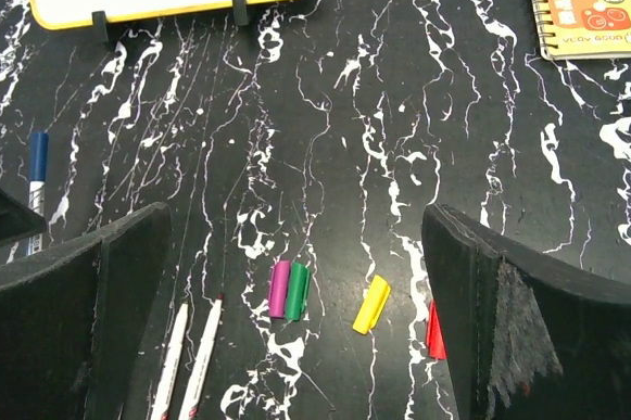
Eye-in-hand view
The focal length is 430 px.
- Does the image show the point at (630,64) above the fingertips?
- yep
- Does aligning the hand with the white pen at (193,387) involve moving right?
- nope
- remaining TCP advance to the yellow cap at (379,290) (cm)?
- 4.3 cm
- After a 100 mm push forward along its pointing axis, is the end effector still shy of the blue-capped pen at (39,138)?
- yep
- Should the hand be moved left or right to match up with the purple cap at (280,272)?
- left
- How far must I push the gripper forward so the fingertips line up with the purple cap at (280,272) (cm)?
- 6.1 cm
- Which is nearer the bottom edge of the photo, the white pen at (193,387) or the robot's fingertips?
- the white pen at (193,387)
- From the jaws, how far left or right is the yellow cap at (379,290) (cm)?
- 5.3 cm to the right
